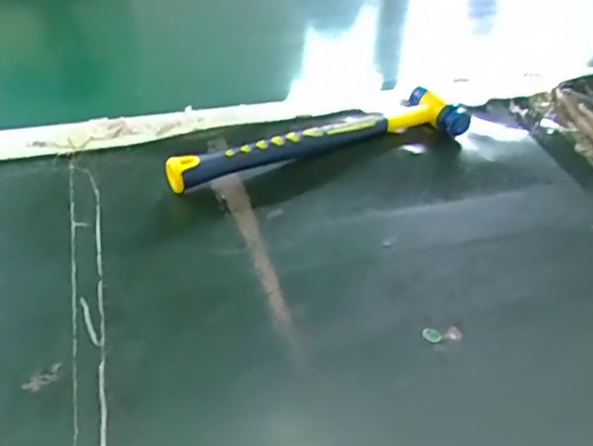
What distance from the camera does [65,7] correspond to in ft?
4.45

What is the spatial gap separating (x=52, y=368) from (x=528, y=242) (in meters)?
0.31

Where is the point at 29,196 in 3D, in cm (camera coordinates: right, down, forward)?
(-18.3, -1.8, 41.1)

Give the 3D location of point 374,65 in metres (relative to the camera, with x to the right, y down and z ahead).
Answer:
(0.169, -0.341, 1.299)

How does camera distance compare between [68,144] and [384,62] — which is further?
[384,62]

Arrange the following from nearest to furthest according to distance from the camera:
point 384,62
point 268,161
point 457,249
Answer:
point 457,249, point 268,161, point 384,62

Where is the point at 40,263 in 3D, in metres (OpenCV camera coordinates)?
(-0.157, 0.025, 0.368)

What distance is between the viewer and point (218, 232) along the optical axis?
39.4cm

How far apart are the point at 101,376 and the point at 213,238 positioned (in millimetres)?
114

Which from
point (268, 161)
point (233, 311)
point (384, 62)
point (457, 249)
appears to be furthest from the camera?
point (384, 62)

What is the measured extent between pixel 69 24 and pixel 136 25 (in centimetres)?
19.1

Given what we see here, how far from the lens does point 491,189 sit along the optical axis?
0.45 metres

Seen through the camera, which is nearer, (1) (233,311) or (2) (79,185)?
(1) (233,311)

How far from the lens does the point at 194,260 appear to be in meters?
0.38

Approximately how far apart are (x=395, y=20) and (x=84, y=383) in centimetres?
87.6

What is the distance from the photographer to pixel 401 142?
47.8 cm

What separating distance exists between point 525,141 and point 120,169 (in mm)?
326

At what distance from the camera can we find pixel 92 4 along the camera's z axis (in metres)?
1.33

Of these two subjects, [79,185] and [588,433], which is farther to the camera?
[79,185]

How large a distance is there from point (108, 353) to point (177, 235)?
3.80 inches

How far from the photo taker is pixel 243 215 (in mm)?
413

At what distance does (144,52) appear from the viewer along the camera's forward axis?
1.39 metres

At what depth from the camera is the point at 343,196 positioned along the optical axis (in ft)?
1.43
